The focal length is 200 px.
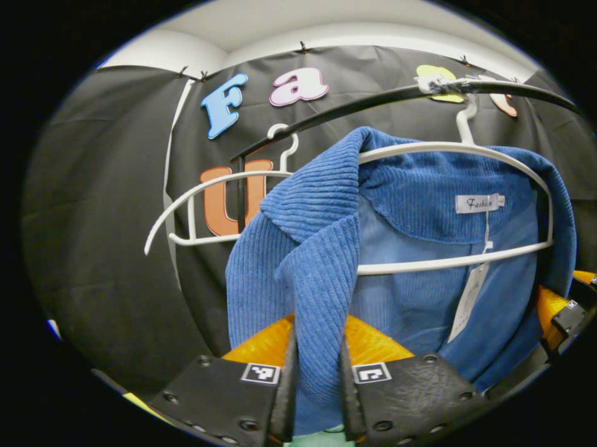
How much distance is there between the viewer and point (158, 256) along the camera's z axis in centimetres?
60.8

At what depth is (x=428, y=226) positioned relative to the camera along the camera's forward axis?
0.406 ft

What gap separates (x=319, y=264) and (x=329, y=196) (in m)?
0.041

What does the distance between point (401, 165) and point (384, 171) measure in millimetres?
16

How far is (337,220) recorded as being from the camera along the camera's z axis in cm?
10.3

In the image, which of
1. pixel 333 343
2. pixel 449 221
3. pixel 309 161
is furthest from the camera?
pixel 309 161

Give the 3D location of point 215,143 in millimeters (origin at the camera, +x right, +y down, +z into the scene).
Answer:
(-315, -337, 639)

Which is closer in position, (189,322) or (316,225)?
(316,225)

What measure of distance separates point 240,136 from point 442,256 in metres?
0.688

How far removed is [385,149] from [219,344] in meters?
1.030

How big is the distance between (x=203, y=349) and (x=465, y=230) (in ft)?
3.469

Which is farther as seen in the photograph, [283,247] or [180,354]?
[180,354]

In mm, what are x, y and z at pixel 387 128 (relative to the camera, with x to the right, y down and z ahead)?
(252, -322, 478)

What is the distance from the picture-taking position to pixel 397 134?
47.2 centimetres

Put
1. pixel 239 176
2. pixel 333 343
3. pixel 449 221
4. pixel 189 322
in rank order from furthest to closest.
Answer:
pixel 189 322, pixel 239 176, pixel 449 221, pixel 333 343

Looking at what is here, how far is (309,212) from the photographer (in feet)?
0.359

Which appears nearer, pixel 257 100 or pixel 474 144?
pixel 474 144

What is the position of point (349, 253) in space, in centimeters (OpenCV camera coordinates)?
(2.7, 1.8, 10.0)

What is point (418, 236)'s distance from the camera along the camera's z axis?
0.415 feet

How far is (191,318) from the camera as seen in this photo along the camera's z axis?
68.3cm

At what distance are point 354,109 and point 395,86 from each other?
0.525 m

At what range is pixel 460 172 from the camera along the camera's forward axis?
114 mm

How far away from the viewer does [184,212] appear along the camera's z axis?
0.677 m
